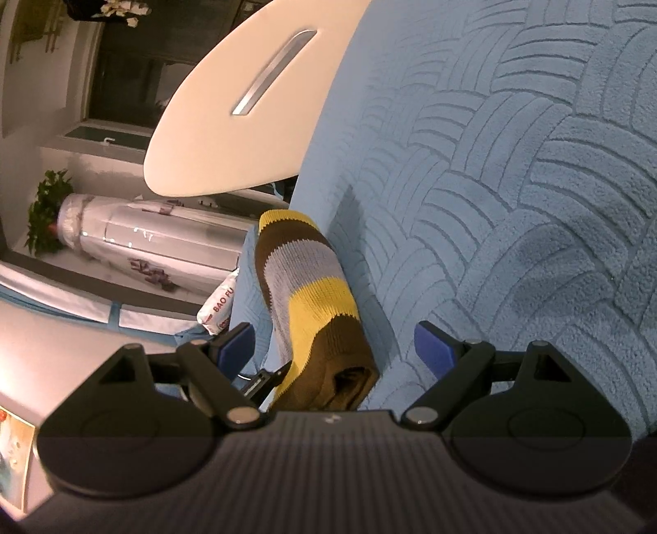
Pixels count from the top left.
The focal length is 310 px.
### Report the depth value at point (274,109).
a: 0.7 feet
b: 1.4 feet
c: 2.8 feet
c

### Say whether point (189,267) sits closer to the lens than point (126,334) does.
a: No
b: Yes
a

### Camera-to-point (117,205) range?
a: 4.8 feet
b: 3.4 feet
a

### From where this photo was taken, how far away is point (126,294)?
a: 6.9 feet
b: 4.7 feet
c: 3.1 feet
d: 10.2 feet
b

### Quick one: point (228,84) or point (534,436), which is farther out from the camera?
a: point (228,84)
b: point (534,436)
a

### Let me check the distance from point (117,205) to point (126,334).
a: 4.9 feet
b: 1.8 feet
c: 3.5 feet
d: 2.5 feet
d

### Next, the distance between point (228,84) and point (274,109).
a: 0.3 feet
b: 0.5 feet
b

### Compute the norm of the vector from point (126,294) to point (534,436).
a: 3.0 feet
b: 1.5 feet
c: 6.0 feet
c

